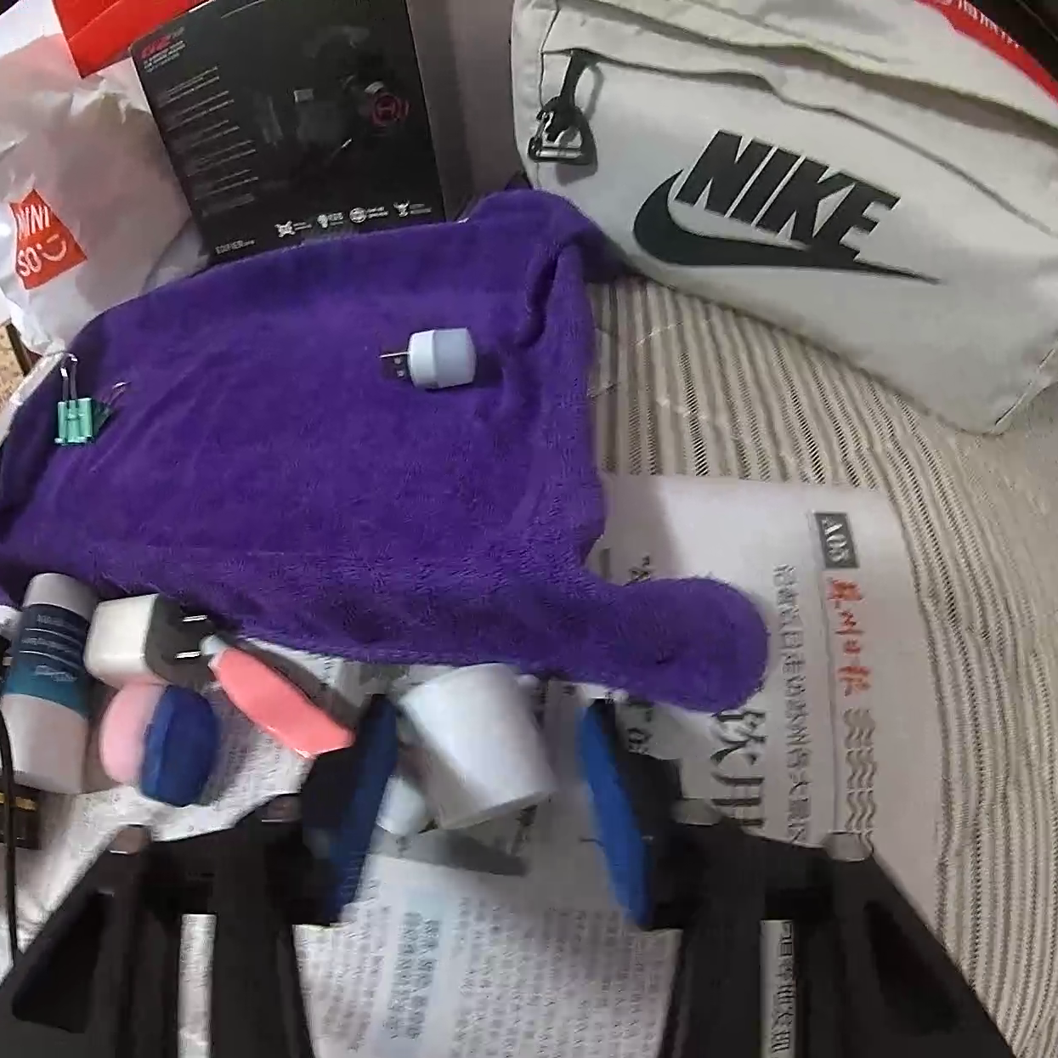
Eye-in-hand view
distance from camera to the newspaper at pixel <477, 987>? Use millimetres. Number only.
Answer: 96
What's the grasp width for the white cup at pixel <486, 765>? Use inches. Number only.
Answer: 1.0
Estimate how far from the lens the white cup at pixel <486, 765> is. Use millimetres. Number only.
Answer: 104
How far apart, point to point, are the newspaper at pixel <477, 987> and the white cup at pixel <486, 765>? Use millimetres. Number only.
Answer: 59
